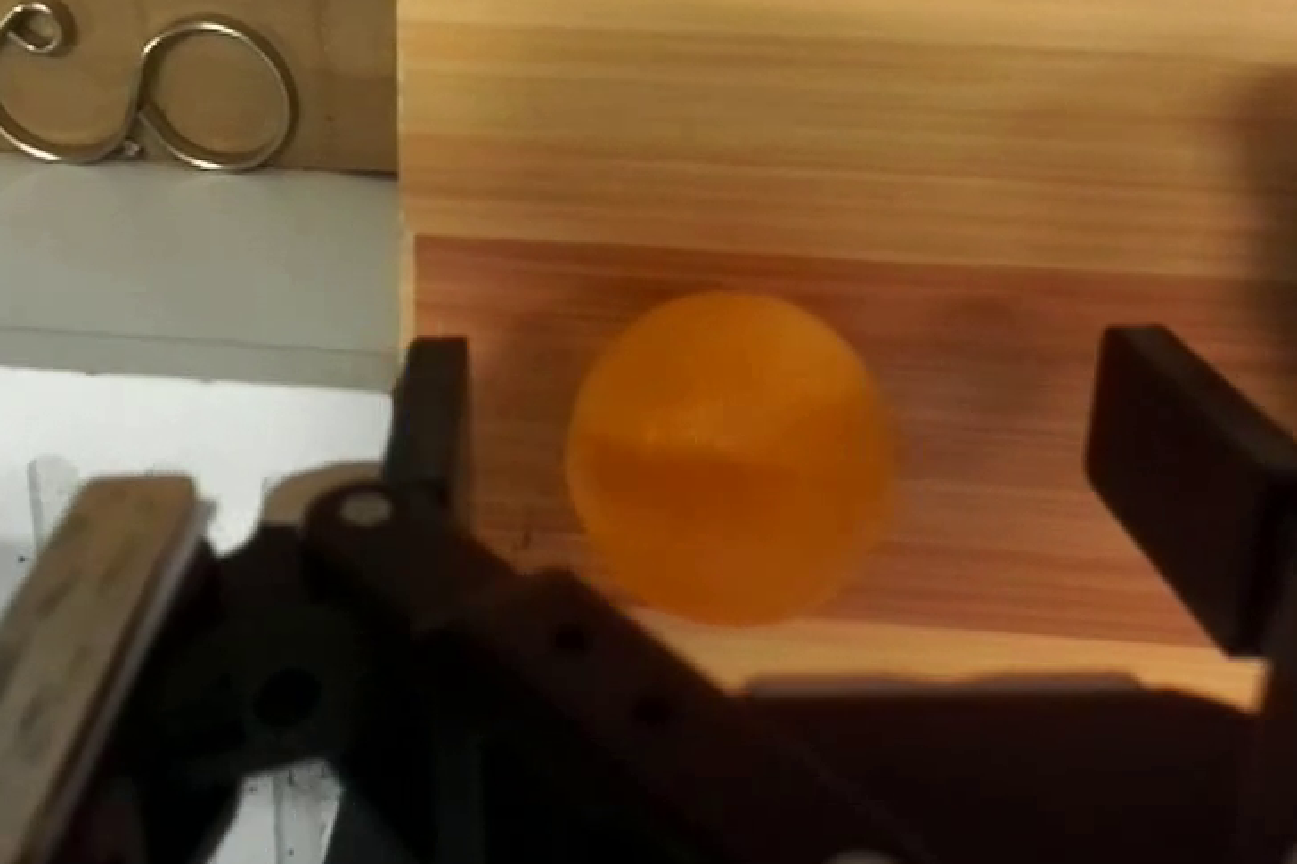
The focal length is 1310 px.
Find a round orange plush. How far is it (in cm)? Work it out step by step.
Pixel: (734, 456)
Opposite edges: (729, 291), (729, 626)
Apparent size = 626 - 291 = 335 px
True size ≈ 5.1 cm
Distance = focal length · true size / apparent size = 1310 · 5.1 / 335 = 19.9 cm
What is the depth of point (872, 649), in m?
0.23
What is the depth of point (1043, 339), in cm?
20.5
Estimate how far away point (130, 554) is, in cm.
10.7
